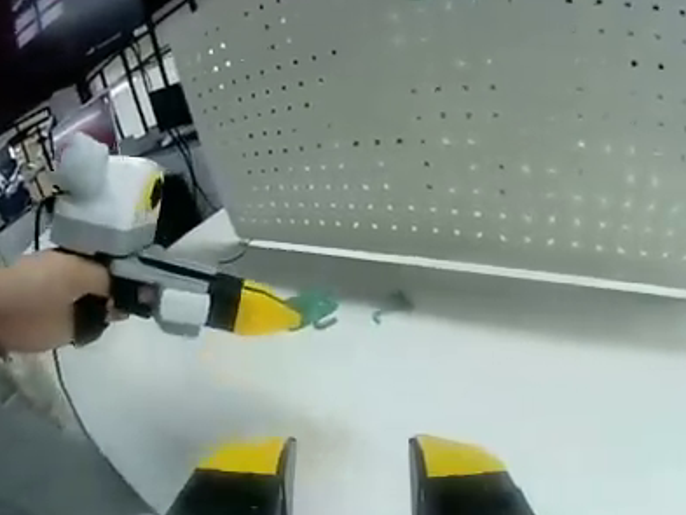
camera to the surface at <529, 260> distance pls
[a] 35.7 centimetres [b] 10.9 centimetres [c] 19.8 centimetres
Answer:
a
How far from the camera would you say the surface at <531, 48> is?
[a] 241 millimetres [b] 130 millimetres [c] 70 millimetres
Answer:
a
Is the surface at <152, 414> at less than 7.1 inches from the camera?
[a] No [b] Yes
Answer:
a
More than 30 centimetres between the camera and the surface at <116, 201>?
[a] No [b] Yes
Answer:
a
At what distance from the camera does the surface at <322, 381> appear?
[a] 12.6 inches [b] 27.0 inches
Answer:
a
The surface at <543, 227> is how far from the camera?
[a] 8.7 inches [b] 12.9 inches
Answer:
b
